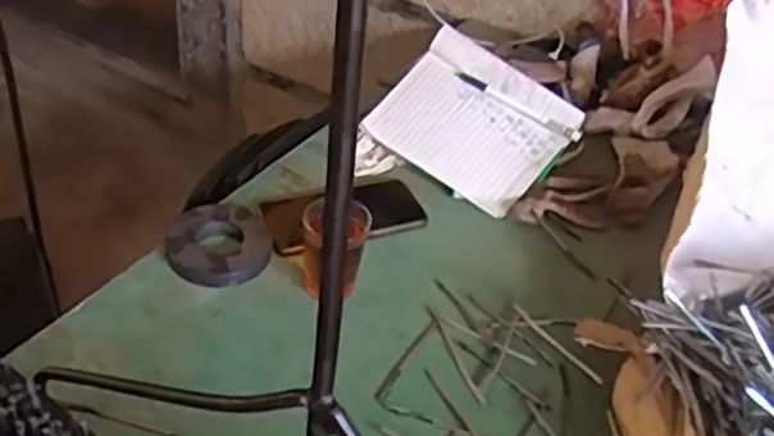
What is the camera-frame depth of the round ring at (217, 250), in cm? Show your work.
Edge pixels: (163, 245), (272, 245)
Real size across the line of sight ≈ 10.2 cm
Size in the image = 272 − 163 = 109 px
Focal length ≈ 770 px
Depth = focal length × real size ÷ size in the image = 770 × 10.2 ÷ 109 = 72.1 cm
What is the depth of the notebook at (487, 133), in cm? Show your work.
Edge pixels: (403, 76), (545, 169)
Real size across the line of sight ≈ 19.3 cm
Size in the image = √((545 − 403)² + (169 − 76)²) = 170 px
Depth = focal length × real size ÷ size in the image = 770 × 19.3 ÷ 170 = 87.4 cm
